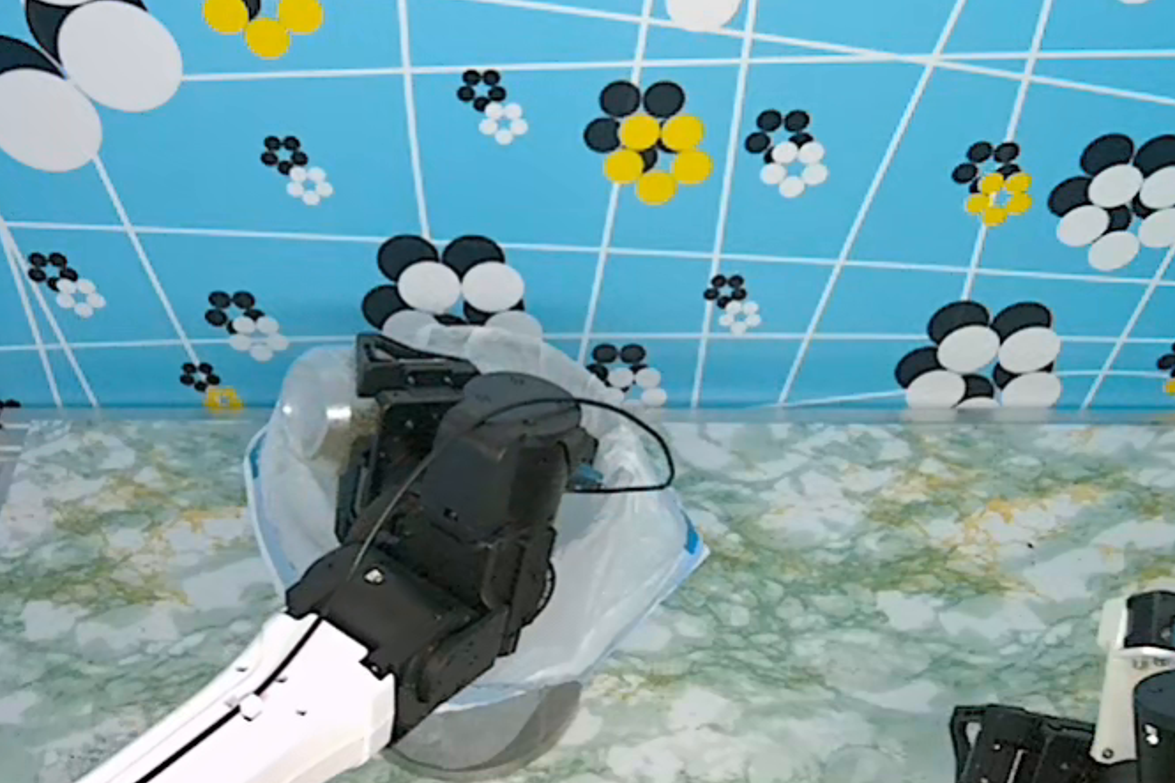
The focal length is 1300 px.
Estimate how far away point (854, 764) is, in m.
0.996
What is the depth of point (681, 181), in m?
1.081
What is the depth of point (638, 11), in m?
0.966
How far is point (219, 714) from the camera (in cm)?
52.2
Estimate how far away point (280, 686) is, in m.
0.537
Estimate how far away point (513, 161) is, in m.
1.066
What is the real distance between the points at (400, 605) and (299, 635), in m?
0.048
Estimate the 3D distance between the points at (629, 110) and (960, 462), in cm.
44.9
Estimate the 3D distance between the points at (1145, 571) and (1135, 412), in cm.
20.6
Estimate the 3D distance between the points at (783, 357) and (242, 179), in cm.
52.2
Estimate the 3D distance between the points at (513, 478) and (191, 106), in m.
0.599
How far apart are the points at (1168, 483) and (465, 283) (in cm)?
66.3
